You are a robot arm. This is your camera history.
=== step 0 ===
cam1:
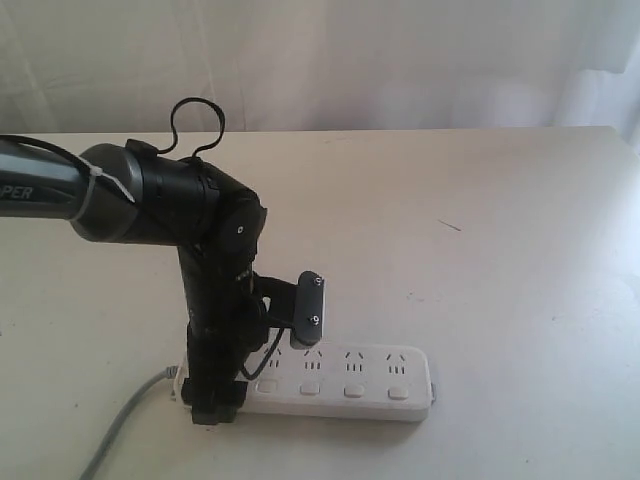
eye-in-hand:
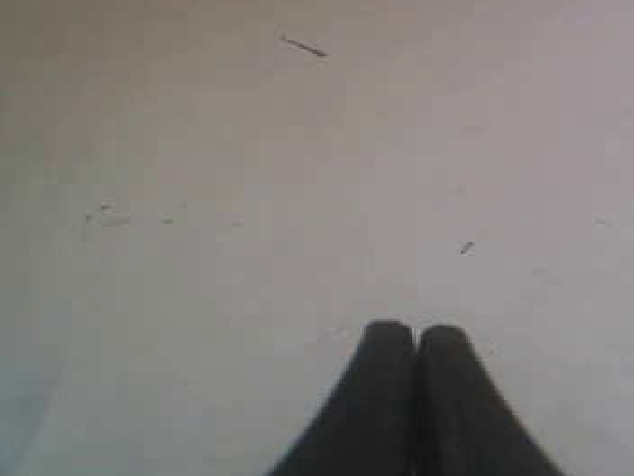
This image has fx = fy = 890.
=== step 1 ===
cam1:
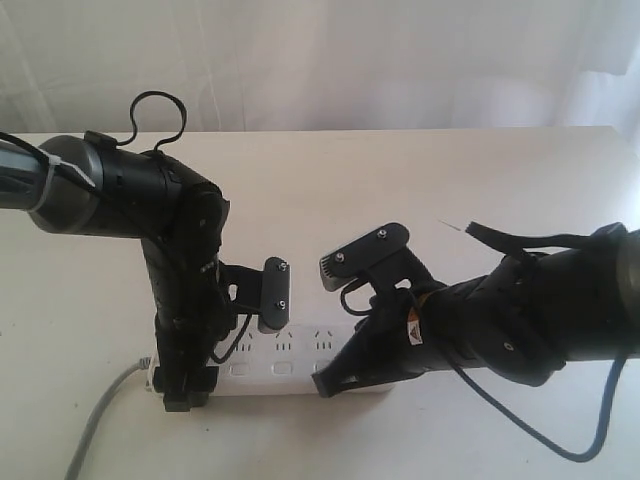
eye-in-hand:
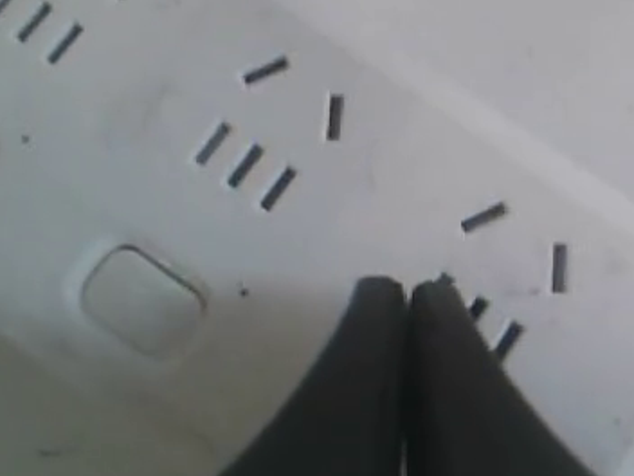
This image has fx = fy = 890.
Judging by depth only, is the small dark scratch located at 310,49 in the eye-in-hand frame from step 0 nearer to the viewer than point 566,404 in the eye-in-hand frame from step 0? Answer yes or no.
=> No
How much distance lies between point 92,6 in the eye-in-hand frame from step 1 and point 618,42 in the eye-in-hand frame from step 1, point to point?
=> About 9.9 centimetres apart.
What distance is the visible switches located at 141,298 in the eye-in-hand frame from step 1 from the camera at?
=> The visible switches located at 141,298 in the eye-in-hand frame from step 1 sits about 15.8 centimetres away.
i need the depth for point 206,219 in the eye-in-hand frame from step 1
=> Around 15.9 centimetres.
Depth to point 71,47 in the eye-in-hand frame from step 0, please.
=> I'd estimate 49.5 centimetres.
